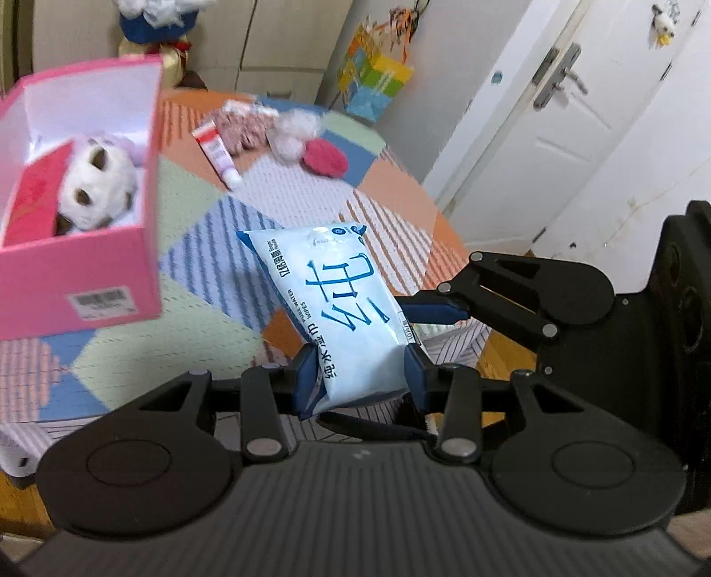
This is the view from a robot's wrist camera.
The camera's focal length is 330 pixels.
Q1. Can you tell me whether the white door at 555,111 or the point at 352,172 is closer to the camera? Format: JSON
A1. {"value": "point at 352,172"}

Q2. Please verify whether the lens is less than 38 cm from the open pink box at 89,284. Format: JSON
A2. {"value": true}

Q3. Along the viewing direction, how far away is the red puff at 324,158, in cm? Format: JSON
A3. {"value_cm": 39.4}

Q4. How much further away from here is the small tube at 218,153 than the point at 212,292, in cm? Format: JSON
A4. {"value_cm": 8.8}

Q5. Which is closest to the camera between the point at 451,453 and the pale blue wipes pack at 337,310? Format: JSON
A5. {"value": "point at 451,453"}

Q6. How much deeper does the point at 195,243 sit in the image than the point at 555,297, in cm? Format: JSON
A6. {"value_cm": 14.0}

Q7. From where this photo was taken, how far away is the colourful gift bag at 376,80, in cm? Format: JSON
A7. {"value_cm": 75.6}

